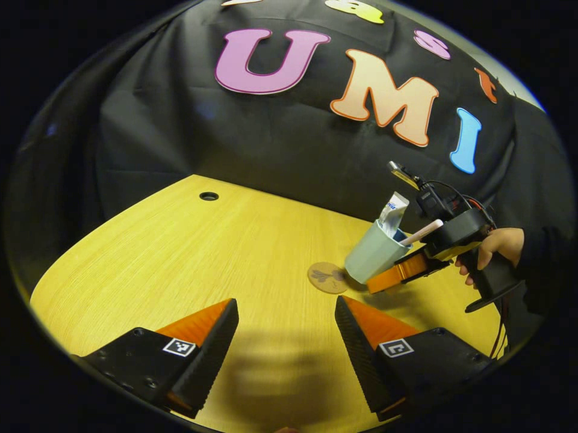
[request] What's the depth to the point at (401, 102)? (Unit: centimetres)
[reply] 42
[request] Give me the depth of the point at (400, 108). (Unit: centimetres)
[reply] 43
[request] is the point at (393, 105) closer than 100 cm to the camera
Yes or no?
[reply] Yes.
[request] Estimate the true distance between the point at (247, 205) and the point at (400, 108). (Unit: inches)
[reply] 23
